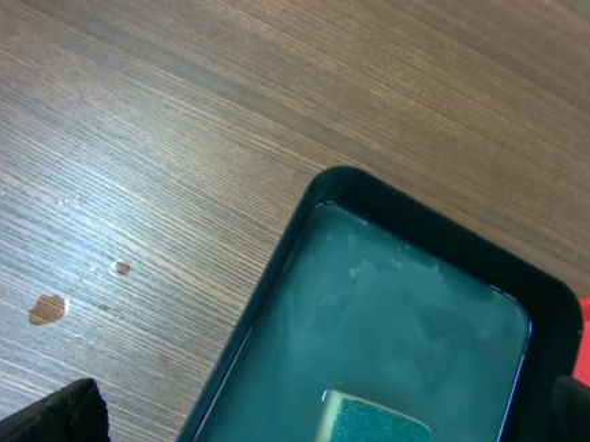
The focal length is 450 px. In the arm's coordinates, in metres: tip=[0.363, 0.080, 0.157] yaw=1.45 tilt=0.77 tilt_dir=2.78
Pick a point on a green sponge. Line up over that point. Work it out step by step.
Green sponge: at (373, 441)
Going straight down, the gripper lands at: (260, 385)
Gap right in the image ≈ 0.058 m
Gap up in the image ≈ -0.027 m
Image right, in the arm's axes = (cos(yaw), sin(yaw)) = (cos(1.45), sin(1.45)) = (0.121, 0.993)
Image up, in the arm's axes = (-sin(yaw), cos(yaw)) = (-0.993, 0.121)
Move = gap right × image right + gap up × image up = 0.058 × (0.121, 0.993) + (-0.027) × (-0.993, 0.121) = (0.034, 0.054) m
New position = tip + move = (0.363, 0.080) + (0.034, 0.054) = (0.397, 0.134) m
Length of the move = √(0.034² + 0.054²) = 0.064 m
Lined up before the move (within 0.02 m)? 0.064 ≥ 0.02, so no
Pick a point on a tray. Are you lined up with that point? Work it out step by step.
Tray: at (346, 188)
Going straight down, the gripper lands at: (260, 385)
Gap right in the image ≈ 0.045 m
Gap up in the image ≈ 0.114 m
Image right, in the arm's axes = (cos(yaw), sin(yaw)) = (cos(1.45), sin(1.45)) = (0.121, 0.993)
Image up, in the arm's axes = (-sin(yaw), cos(yaw)) = (-0.993, 0.121)
Move = gap right × image right + gap up × image up = 0.045 × (0.121, 0.993) + 0.114 × (-0.993, 0.121) = (-0.108, 0.058) m
New position = tip + move = (0.363, 0.080) + (-0.108, 0.058) = (0.255, 0.138) m
Length of the move = √((-0.108)² + 0.058²) = 0.123 m
Lined up (within 0.02 m)? 0.123 ≥ 0.02, so no
